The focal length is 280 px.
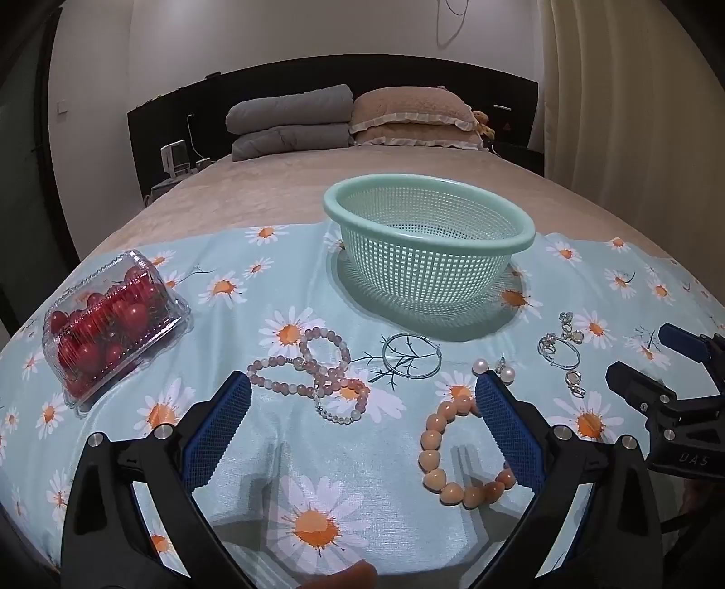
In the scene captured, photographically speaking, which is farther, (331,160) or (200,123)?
(200,123)

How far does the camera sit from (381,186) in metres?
0.33

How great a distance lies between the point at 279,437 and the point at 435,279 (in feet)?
0.51

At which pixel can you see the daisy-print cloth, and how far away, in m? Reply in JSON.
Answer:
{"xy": [290, 290], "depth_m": 0.260}

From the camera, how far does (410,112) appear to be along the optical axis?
1.15 meters

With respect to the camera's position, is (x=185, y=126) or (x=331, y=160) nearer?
(x=331, y=160)

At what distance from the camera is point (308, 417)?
6.19 inches

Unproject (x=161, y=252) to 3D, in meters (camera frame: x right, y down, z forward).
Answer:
(-0.326, -0.069, 0.364)

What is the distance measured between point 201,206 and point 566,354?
70.4 cm

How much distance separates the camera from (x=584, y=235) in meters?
0.38

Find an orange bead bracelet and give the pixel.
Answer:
(435, 453)

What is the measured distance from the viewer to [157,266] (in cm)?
32.9

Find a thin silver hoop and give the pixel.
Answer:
[410,356]

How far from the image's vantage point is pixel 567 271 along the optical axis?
28.3cm

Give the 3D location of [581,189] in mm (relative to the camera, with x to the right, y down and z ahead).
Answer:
(1209, -583, 1110)

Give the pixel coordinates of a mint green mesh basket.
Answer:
(521, 227)

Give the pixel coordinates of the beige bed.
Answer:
(362,160)

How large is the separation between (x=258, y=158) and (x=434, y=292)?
1.23 meters

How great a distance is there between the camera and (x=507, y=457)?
7.3 centimetres

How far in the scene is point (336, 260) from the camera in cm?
29.5

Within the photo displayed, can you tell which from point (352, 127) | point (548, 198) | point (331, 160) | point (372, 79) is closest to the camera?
point (548, 198)

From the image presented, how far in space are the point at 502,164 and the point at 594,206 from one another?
0.41m
